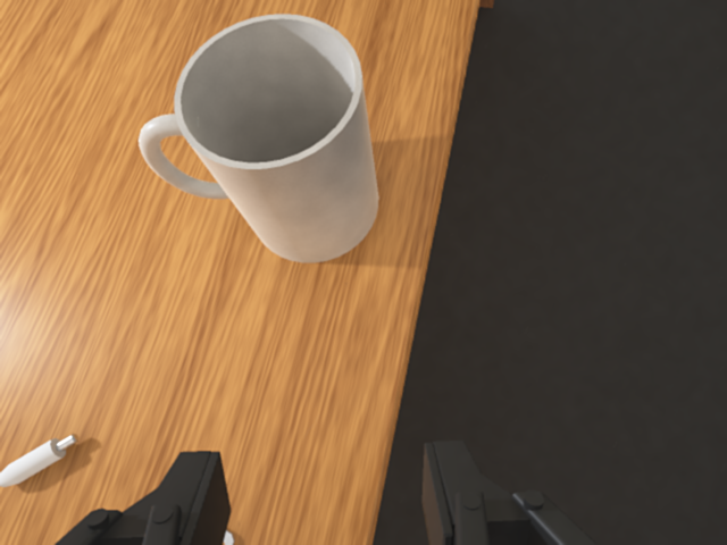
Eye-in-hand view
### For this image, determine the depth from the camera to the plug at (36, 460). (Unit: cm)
25.5 cm

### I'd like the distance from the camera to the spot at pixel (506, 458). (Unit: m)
0.932 m

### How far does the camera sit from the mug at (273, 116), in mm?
278 mm

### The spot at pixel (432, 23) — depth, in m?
0.347 m

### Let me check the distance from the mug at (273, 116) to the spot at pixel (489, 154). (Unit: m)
0.983 m

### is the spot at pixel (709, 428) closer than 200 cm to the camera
yes

